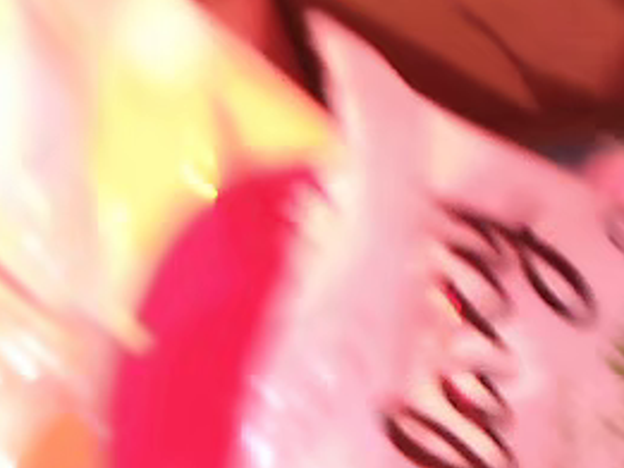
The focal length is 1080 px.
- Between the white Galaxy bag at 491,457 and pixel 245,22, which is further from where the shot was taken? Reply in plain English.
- Of pixel 245,22 and the white Galaxy bag at 491,457, the more remote from the camera is pixel 245,22.
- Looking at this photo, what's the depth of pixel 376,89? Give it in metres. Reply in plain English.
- Pixel 376,89 has a depth from the camera of 0.160 m.
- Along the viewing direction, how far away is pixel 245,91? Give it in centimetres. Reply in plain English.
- From the viewpoint of this photo, pixel 245,91 is 15.6 cm away.
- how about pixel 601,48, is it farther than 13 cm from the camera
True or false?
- true
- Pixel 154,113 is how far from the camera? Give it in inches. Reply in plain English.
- Relative to the camera, pixel 154,113 sits at a depth of 5.9 in.
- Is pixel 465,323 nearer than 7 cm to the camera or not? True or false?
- false
